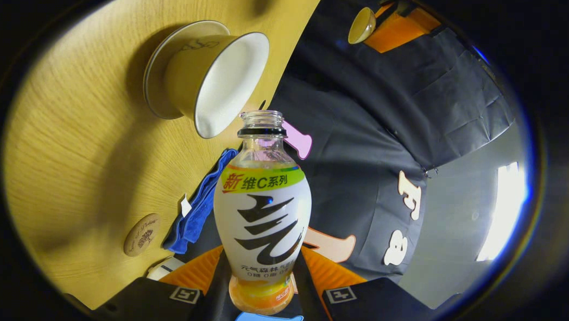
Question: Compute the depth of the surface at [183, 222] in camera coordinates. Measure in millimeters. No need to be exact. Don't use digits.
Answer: Three hundred thirty-nine millimetres

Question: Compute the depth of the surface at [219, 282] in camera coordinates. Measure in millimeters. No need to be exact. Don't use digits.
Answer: Seventy-two millimetres

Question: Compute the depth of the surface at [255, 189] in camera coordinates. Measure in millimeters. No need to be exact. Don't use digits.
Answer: Eighty-four millimetres

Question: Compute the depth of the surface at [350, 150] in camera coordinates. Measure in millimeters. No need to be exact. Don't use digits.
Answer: Nine hundred twenty-five millimetres

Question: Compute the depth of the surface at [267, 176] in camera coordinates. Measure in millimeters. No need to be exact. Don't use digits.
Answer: Eighty-eight millimetres

